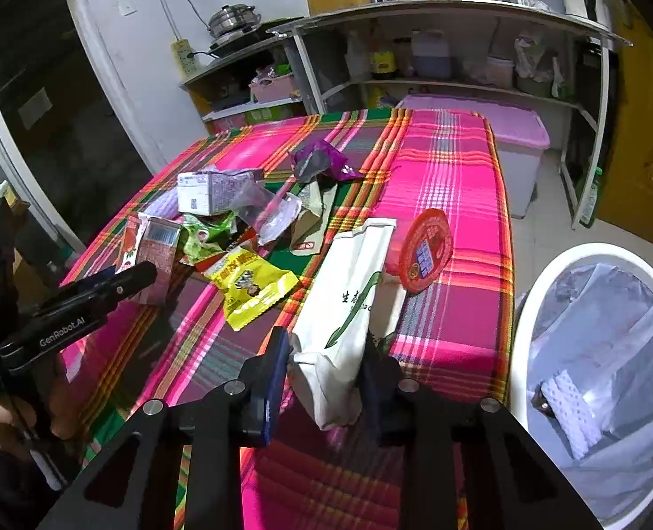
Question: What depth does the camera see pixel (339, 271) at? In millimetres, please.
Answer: 133 millimetres

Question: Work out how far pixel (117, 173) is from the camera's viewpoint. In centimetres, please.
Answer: 232.7 centimetres

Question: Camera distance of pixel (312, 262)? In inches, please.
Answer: 7.5 inches

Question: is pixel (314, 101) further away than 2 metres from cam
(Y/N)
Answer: N

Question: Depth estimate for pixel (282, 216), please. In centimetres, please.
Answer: 20.4 centimetres

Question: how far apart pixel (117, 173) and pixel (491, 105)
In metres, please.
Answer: 3.427 metres

